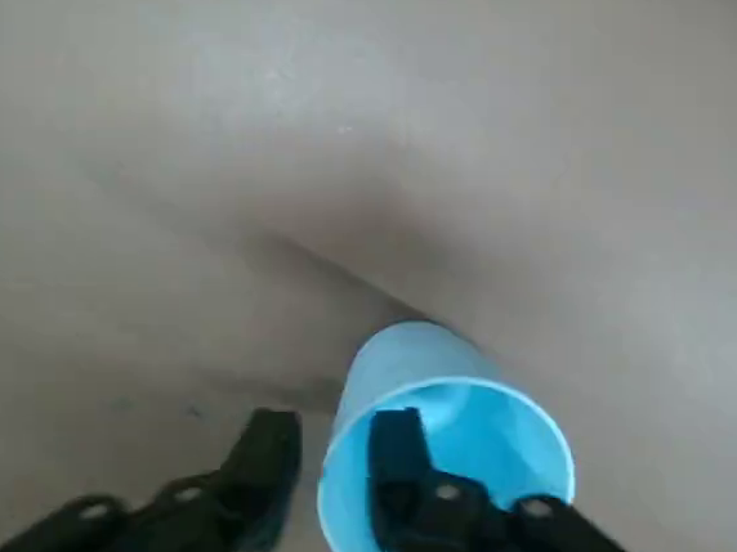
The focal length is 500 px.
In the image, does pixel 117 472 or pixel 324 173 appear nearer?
pixel 324 173

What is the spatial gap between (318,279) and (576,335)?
0.393ft

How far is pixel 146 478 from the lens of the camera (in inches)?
9.17

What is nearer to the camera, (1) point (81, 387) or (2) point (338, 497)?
(2) point (338, 497)

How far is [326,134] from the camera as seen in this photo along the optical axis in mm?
203

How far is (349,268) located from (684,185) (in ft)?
0.490

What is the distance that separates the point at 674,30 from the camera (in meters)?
0.200

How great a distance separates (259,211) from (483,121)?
0.328 feet

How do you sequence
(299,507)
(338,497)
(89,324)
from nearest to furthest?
(338,497), (89,324), (299,507)

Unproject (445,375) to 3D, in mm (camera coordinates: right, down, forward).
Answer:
(22, 28, 143)

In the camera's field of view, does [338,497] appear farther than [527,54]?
No

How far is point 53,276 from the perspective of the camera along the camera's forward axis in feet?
0.690

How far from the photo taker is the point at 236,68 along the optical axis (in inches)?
7.71

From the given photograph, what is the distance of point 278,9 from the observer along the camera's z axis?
19.2cm

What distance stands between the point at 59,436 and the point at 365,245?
0.166 metres

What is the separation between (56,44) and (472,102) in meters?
0.164

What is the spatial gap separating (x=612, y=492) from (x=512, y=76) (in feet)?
0.672

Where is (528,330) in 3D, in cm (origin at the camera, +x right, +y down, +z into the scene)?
(7.3, 2.5, 22.5)

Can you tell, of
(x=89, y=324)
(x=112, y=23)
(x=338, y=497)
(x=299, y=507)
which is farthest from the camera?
(x=299, y=507)

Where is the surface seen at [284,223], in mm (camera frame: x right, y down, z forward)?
(-35, -22, 210)

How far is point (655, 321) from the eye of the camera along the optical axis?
227mm

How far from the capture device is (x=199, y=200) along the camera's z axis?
206 mm

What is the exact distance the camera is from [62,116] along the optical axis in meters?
0.197
